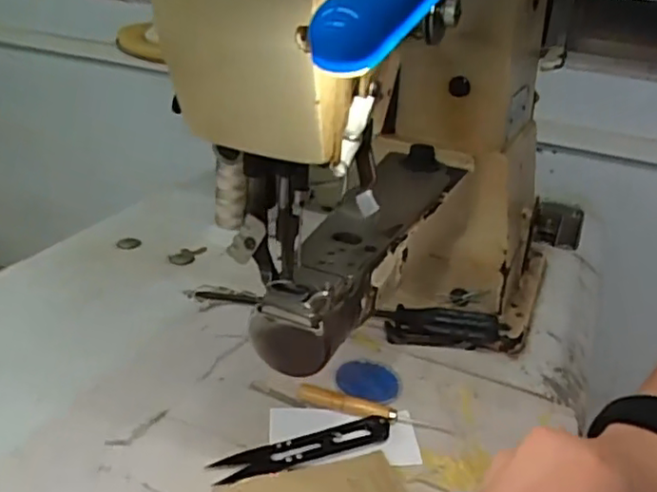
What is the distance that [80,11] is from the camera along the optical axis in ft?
4.259

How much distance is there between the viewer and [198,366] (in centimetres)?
47.8

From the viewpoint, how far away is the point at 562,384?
1.663ft

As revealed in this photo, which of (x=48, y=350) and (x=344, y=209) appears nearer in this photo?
(x=344, y=209)

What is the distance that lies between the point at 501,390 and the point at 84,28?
122.4 centimetres

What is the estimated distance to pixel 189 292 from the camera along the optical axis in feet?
1.874

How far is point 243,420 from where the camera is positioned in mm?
429

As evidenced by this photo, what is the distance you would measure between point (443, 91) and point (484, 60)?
39mm

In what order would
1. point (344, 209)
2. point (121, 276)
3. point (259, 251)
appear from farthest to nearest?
point (121, 276), point (344, 209), point (259, 251)

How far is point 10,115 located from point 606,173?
1.290 m

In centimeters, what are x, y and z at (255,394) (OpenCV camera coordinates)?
(-5.1, 10.4, 45.0)

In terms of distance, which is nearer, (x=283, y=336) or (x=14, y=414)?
(x=283, y=336)

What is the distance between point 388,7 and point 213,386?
0.351 metres

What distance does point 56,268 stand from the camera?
596mm

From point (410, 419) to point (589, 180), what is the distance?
802 millimetres

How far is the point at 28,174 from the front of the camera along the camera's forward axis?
5.174 feet

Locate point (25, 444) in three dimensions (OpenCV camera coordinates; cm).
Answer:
(-18.2, 12.0, 39.5)

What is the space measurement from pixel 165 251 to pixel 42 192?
113.6 cm

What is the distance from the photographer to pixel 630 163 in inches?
43.45

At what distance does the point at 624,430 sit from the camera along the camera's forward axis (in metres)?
0.292

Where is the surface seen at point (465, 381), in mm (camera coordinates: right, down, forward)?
(107, 105, 489)

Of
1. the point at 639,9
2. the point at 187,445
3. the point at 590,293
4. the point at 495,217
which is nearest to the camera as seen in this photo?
the point at 187,445
